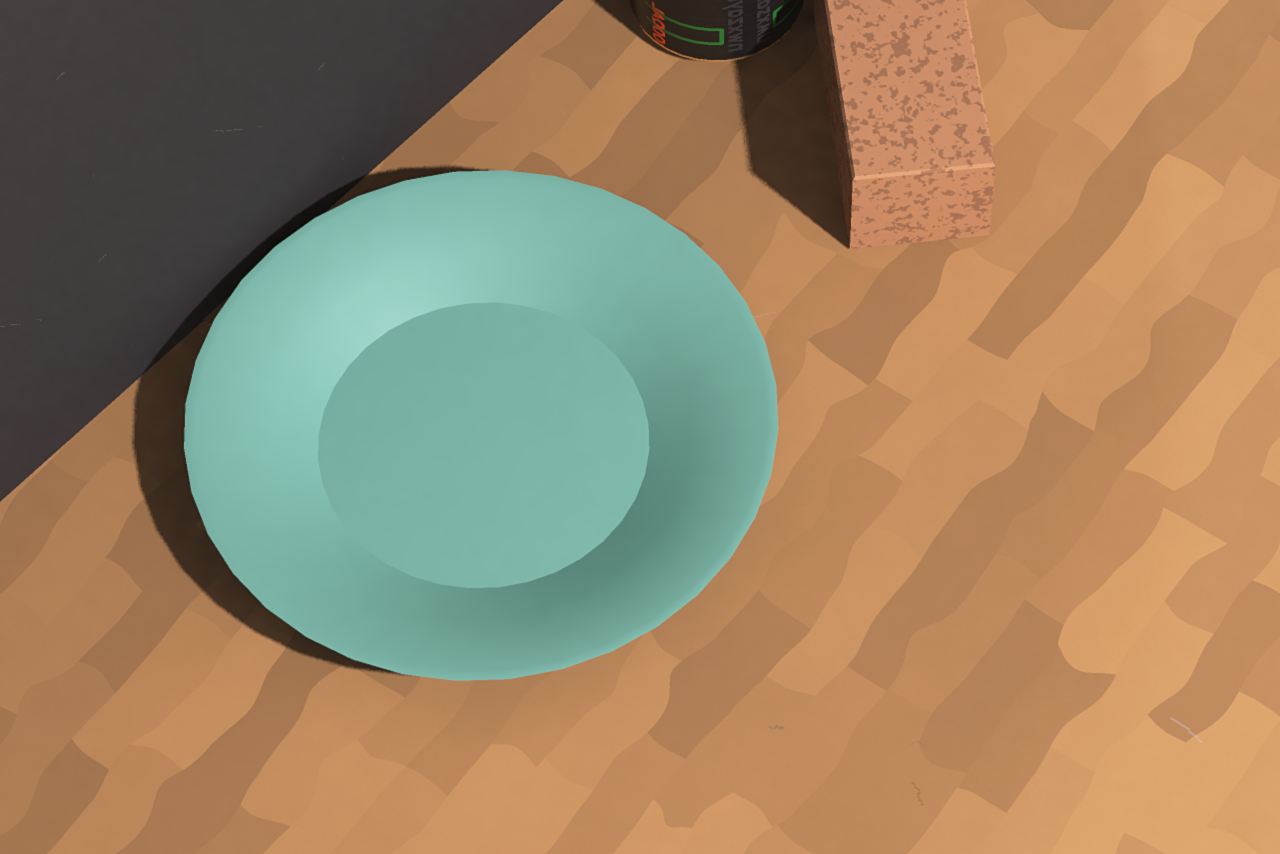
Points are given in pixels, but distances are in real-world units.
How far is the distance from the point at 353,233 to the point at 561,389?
0.076 metres

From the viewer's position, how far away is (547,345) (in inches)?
48.27

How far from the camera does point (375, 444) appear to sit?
1210mm

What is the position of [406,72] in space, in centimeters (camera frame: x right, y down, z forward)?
(-6.8, -10.3, 124.3)

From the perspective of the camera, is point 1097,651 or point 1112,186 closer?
point 1097,651

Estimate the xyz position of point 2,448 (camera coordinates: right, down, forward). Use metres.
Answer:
(-0.177, 0.006, 1.191)

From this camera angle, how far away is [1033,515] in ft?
3.934

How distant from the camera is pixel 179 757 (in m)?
1.166

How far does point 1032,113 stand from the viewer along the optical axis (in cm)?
126.9

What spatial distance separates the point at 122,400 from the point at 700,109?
0.193 metres

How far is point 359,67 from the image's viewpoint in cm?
121.9

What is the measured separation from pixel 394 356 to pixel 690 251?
90mm

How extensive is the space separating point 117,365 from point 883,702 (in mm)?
237

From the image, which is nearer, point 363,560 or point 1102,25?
point 363,560

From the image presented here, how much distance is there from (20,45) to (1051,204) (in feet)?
1.080

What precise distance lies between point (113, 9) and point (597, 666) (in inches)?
8.91

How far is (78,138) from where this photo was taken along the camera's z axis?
1.123 metres

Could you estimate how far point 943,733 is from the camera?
1165mm

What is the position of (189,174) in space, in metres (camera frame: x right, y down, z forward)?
(-0.124, -0.069, 1.180)

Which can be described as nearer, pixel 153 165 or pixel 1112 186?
pixel 153 165

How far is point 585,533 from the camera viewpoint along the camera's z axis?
47.02 inches
